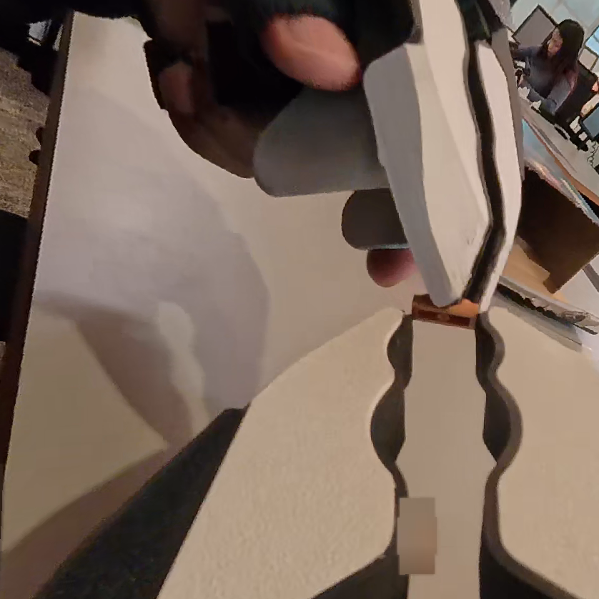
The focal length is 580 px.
What depth would a depth sensor at the camera report for pixel (462, 477) in m?
=> 0.26 meters
Looking at this photo, what's the depth of pixel (236, 468) in m?
=> 0.09 meters
Please determine whether pixel (547, 344) is closer to the camera than pixel (224, 264).
=> yes
Taking 0.21 meters as the threshold, is pixel (359, 86) beyond it from the camera?
=> no
Along the optical axis, what's the offset from pixel (76, 327) to pixel (445, 410) in m?
=> 0.07 meters
